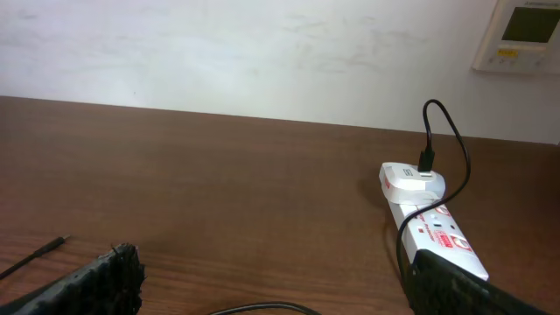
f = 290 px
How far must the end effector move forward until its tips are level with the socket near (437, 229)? 18.4cm
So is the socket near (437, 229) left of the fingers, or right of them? right
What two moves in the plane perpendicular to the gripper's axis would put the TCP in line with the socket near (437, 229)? 17.9cm right, 13.5cm down
